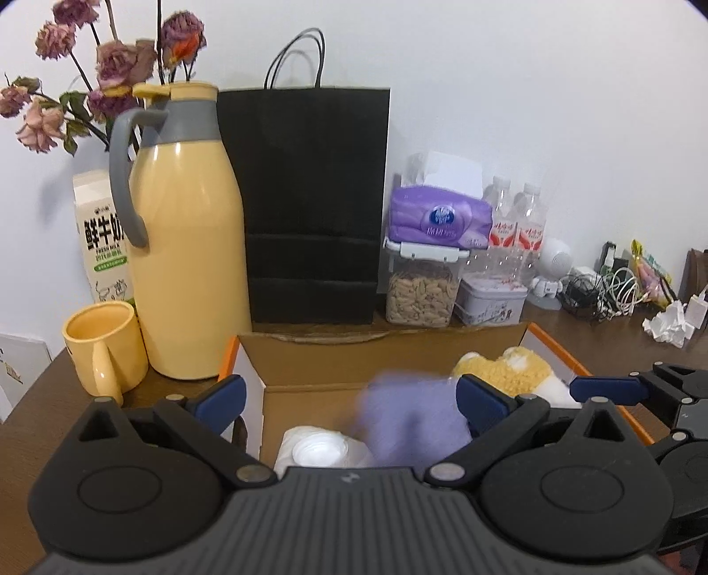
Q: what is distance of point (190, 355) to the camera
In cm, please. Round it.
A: Estimated at 32 centimeters.
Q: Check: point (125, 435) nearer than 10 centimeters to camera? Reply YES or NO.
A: YES
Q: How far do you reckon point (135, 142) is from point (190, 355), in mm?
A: Best guess: 294 millimeters.
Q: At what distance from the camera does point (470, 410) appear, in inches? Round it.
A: It's 5 inches away.
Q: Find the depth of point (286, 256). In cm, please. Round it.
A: 44 centimeters from the camera.
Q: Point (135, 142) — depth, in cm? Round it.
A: The camera is 34 centimeters from point (135, 142).
